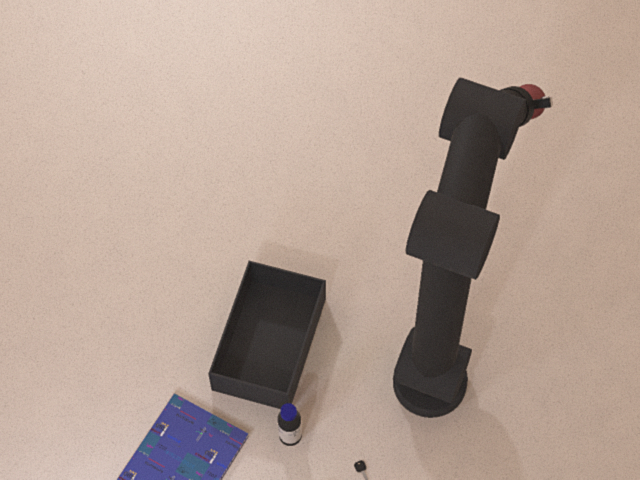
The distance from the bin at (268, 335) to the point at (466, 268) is 0.7 metres.
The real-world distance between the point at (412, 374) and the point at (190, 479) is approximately 0.5 metres.
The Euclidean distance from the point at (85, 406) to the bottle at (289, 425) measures 0.4 metres.
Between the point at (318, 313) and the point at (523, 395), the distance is 0.4 metres.
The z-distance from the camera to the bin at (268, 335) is 2.8 metres.
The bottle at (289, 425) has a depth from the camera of 2.6 metres.
